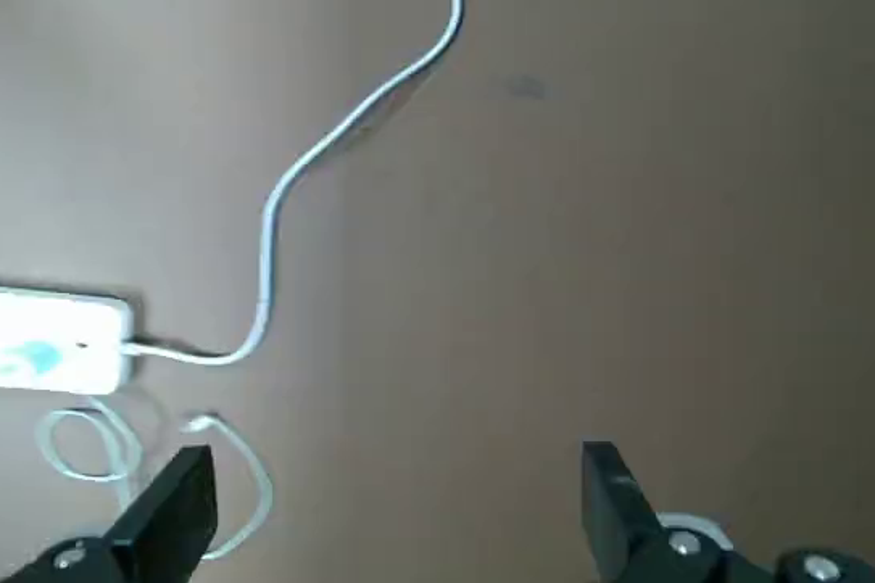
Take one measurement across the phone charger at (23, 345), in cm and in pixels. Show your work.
Actual size ≈ 9.4 cm
Opposite edges: (21, 387), (28, 289)
Size in the image = √((28 - 21)² + (387 - 289)²) = 98 px
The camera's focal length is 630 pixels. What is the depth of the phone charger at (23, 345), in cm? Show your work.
Distance = focal length × actual size / size in the image = 630 × 9.4 / 98 = 60.4 cm
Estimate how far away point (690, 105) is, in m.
0.61
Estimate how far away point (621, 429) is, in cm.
64.0
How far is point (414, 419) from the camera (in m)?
0.63
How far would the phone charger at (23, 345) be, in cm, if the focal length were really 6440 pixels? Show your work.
Distance = focal length × actual size / size in the image = 6440 × 9.4 / 98 = 617.7 cm
